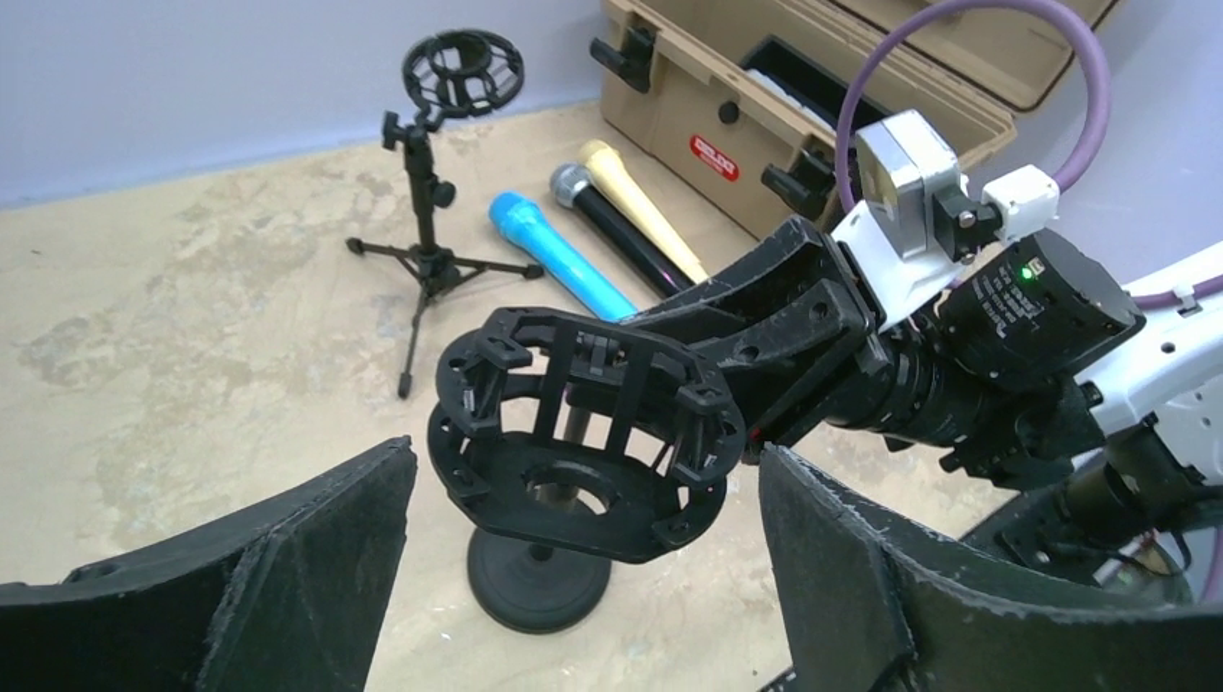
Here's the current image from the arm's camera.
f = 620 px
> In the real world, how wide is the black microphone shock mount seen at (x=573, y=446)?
approx. 95 mm
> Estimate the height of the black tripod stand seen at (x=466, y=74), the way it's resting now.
approx. 217 mm
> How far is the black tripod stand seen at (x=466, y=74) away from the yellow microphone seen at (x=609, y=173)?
approx. 258 mm
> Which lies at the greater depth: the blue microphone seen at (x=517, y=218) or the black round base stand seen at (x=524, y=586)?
the blue microphone
